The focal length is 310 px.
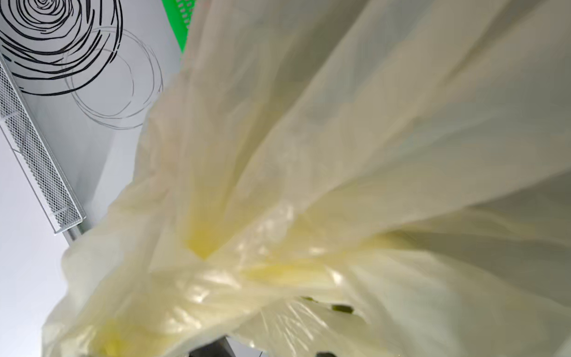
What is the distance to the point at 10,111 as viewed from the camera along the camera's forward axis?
44.5cm

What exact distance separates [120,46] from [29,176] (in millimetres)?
307

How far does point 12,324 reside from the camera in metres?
0.479

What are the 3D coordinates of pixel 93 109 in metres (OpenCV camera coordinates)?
(-0.392, -0.134, 0.568)

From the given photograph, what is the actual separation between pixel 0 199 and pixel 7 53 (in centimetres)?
26.0

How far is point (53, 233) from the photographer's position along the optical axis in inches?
20.33

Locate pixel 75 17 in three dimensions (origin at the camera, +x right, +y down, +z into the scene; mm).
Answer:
(-421, -304, 555)

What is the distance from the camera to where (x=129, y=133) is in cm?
60.3

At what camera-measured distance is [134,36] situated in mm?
612

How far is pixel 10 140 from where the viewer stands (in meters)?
0.420

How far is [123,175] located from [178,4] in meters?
0.335

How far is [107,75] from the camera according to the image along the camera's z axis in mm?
583

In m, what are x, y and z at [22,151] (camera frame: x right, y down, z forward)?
(-0.446, -0.045, 0.445)

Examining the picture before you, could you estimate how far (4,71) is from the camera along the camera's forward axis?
445 mm

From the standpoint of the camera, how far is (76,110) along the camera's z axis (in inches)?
21.68
